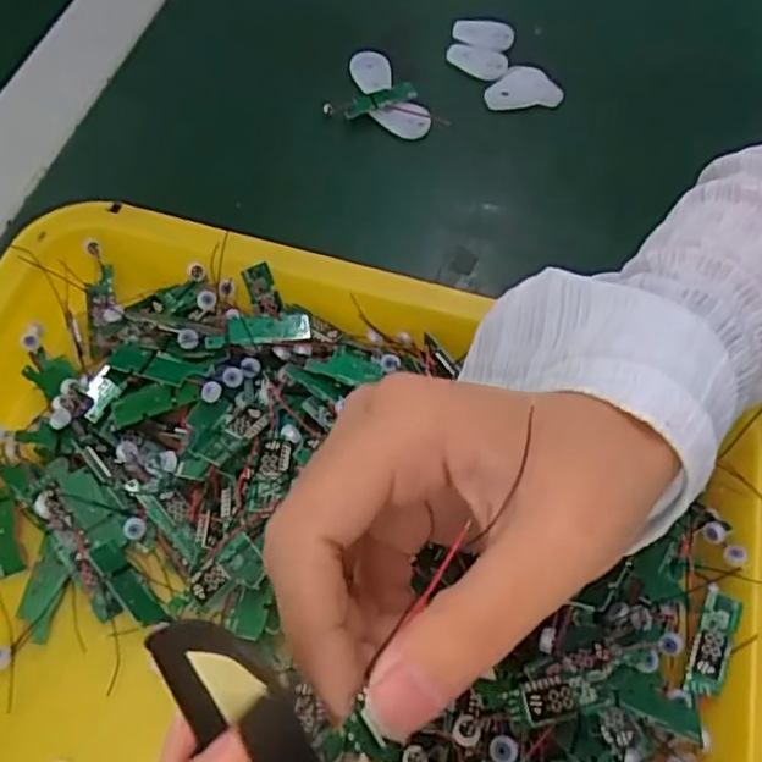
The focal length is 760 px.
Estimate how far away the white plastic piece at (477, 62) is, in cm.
44.2
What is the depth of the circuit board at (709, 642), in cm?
26.6
